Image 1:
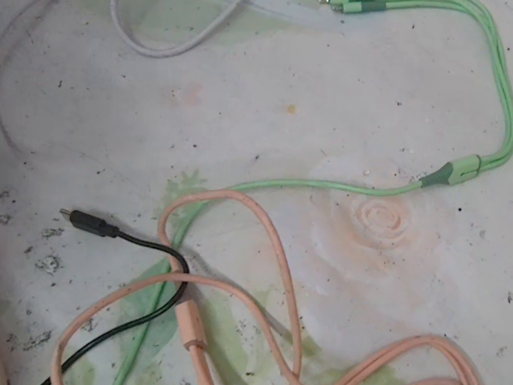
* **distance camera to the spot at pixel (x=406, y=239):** 28.2 centimeters
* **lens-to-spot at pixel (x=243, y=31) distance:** 35.8 centimeters
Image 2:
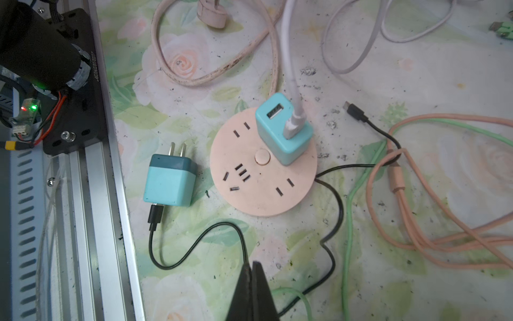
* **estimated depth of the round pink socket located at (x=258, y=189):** 16.2 centimeters
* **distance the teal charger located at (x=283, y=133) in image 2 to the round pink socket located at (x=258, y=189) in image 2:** 5.8 centimeters
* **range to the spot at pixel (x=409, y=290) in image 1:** 26.9 centimeters
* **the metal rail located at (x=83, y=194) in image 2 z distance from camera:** 20.3 centimeters
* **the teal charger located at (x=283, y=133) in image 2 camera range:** 12.1 centimeters
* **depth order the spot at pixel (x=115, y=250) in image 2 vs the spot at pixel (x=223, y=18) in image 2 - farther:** The spot at pixel (x=223, y=18) in image 2
